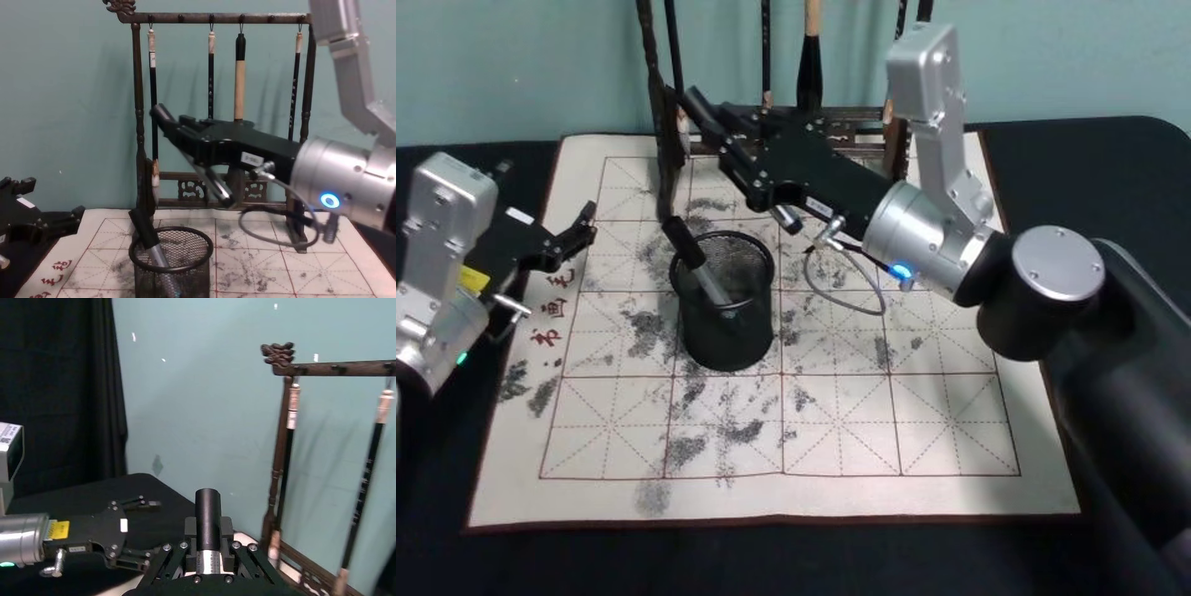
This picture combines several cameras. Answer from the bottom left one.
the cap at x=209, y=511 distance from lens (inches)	6
